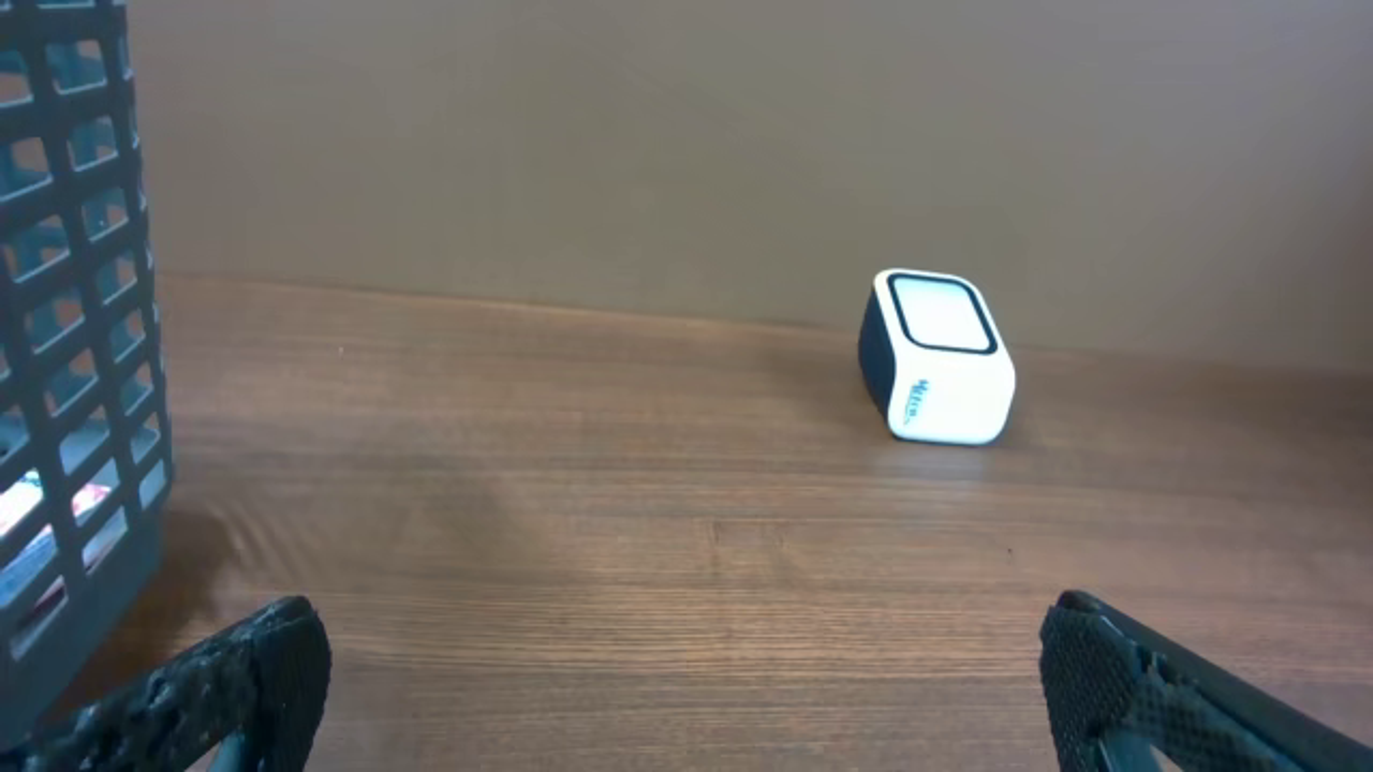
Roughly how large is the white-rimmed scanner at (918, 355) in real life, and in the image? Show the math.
Actual size ≈ 11.6 cm
Edges: (858, 349), (1012, 366)
Size in the image = sqrt((1012 - 858)^2 + (366 - 349)^2) = 155 px
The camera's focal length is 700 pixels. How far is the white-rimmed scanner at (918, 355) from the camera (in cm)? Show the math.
Distance from the camera = focal length * actual size / size in the image = 700 * 11.6 / 155 = 52.4 cm
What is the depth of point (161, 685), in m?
0.068
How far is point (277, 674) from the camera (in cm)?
8.2
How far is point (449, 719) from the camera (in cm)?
27.0
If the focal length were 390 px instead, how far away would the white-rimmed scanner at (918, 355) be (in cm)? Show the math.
Distance from the camera = focal length * actual size / size in the image = 390 * 11.6 / 155 = 29.2 cm
